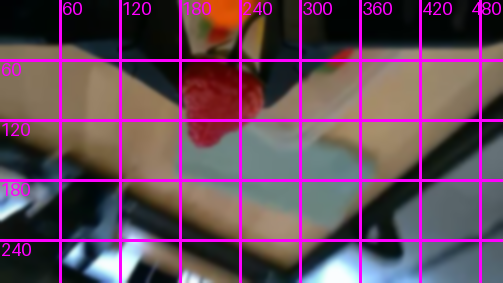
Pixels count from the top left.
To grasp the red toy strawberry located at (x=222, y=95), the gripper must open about 2.7 cm.
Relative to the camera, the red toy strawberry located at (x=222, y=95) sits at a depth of 8.2 cm.
